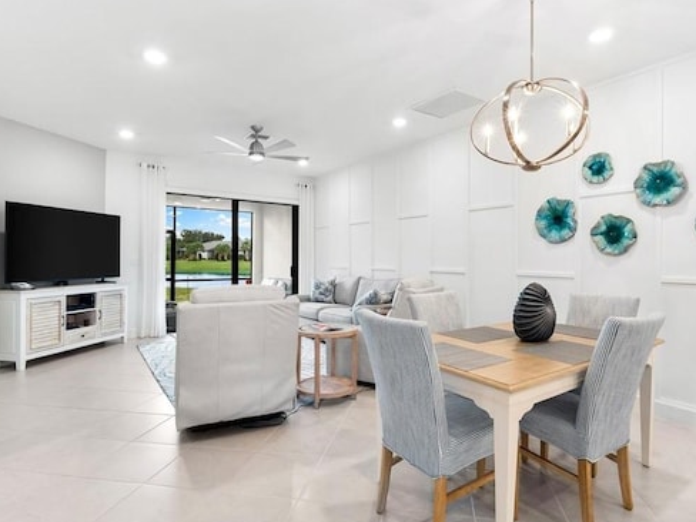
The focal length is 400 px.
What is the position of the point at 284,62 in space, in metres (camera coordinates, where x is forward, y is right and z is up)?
(3.19, -0.48, 1.56)

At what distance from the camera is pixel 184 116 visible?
14.8 ft

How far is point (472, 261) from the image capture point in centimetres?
452

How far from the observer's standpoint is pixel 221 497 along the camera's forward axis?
7.04ft

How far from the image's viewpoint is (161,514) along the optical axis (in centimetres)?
203

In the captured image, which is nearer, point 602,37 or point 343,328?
point 602,37

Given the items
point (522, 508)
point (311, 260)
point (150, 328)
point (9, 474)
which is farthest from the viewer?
point (311, 260)

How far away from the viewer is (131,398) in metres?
3.67

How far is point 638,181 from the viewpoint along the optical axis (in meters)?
3.03

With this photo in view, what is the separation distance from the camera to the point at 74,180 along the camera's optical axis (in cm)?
562

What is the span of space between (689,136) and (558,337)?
1936 mm

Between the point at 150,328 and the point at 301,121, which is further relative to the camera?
the point at 150,328

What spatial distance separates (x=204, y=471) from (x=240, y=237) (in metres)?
5.26

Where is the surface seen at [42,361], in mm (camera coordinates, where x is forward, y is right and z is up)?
(4958, -3473, -1147)

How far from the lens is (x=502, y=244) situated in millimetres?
4179

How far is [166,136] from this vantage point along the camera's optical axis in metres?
5.27

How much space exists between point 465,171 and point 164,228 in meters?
4.55

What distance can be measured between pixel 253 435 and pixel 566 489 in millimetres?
1973

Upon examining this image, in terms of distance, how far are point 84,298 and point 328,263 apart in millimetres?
3569

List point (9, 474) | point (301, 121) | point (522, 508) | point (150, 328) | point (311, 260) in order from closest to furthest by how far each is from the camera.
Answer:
point (522, 508)
point (9, 474)
point (301, 121)
point (150, 328)
point (311, 260)

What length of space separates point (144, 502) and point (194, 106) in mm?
3496

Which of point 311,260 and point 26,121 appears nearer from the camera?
point 26,121

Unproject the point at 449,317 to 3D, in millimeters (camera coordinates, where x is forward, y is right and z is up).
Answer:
(2930, 764, -415)
